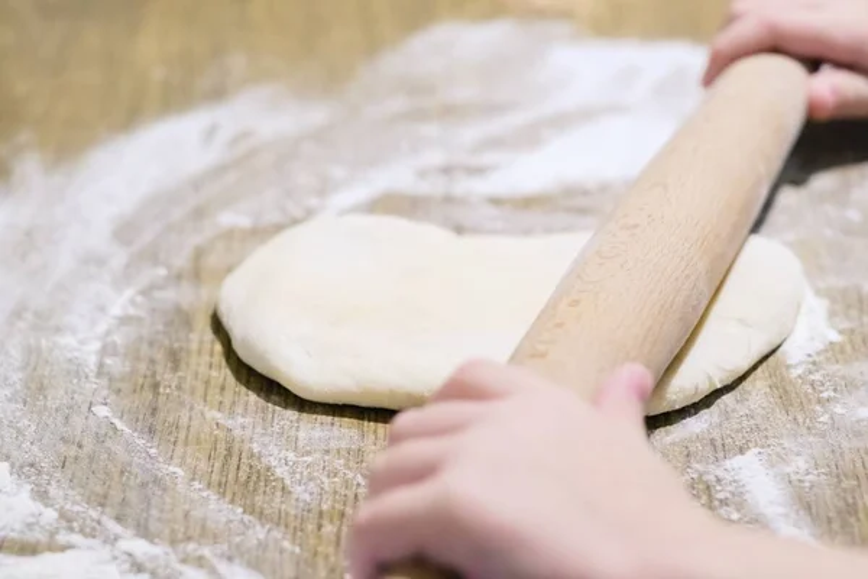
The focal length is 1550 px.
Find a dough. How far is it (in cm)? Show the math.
Position in the image: (457, 310)
Opposite edges: (219, 306), (796, 314)
Size in the image = sqrt((796 - 219)^2 + (314 - 306)^2) = 577 px
Physical size: about 22.0 cm
Distance from the camera = focal length * physical size / size in the image = 1550 * 22.0 / 577 = 59.1 cm
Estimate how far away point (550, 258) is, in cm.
61.5
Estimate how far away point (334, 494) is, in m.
0.546
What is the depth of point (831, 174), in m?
0.689
